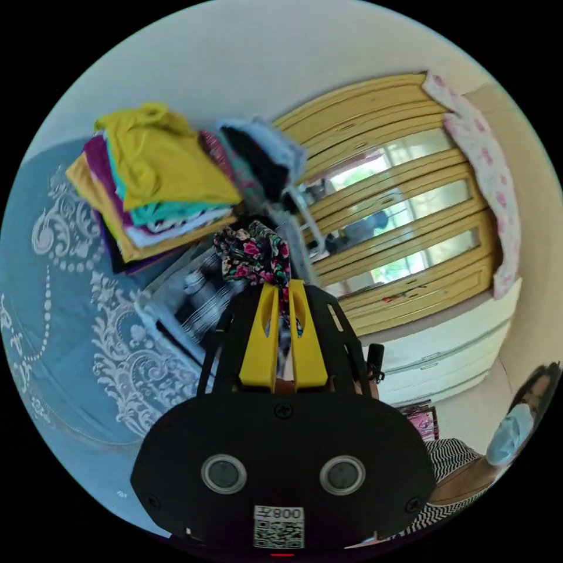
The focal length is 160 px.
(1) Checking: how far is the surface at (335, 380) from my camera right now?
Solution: 6.1 cm
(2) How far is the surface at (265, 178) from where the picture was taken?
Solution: 51.8 cm
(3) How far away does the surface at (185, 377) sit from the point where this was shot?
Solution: 30.8 cm
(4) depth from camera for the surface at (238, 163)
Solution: 48.2 cm
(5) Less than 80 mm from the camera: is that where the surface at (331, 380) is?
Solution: yes
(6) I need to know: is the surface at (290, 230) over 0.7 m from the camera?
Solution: no
